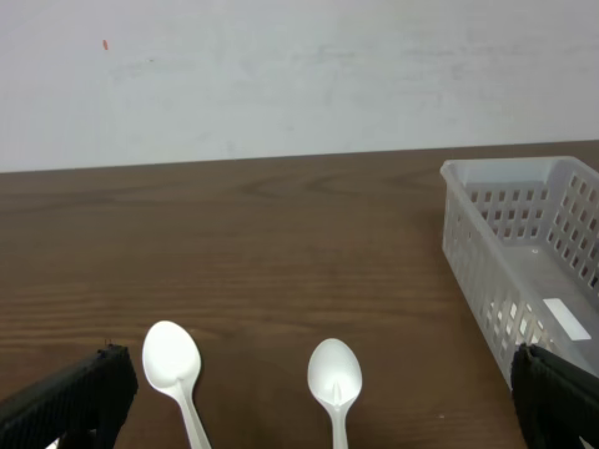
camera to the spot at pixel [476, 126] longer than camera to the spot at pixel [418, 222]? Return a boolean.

True

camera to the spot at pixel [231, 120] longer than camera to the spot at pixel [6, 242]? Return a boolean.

True

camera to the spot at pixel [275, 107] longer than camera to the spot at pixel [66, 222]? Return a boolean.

True

